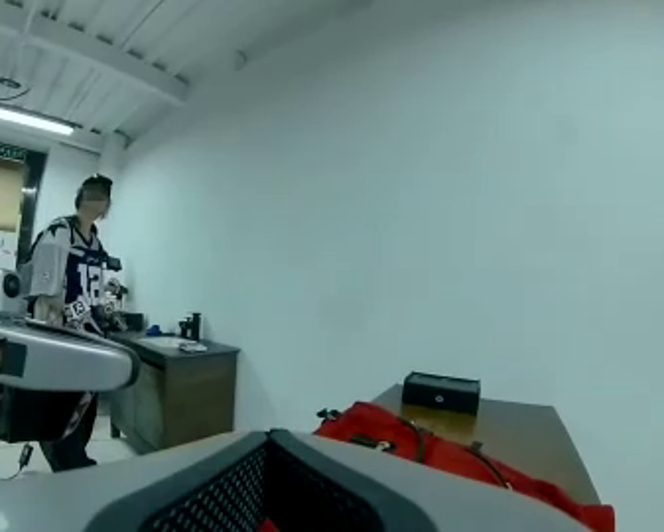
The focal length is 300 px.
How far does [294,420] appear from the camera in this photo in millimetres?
1348

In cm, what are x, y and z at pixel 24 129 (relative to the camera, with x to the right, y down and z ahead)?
(-349.0, -176.1, 224.1)

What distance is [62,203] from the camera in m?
2.698

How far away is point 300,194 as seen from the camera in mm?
1517

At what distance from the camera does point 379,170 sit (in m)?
1.318

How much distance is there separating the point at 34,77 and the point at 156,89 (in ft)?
4.333

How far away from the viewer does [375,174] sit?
132.2 cm

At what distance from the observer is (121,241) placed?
2.619 m

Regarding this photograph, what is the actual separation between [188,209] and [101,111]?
6.375ft

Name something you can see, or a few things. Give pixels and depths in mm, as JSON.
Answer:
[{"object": "backpack", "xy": [438, 446], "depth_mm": 380}]

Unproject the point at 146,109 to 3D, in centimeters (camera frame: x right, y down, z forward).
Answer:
(-183.6, -168.4, 254.7)

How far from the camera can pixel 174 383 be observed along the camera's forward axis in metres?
1.209

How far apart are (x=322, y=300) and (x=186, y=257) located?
1.166m

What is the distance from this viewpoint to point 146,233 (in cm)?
231.4

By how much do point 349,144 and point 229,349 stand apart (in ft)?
4.061

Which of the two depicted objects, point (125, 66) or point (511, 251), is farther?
point (125, 66)

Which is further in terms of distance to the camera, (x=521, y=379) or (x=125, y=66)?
(x=125, y=66)

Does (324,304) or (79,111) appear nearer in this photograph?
(324,304)
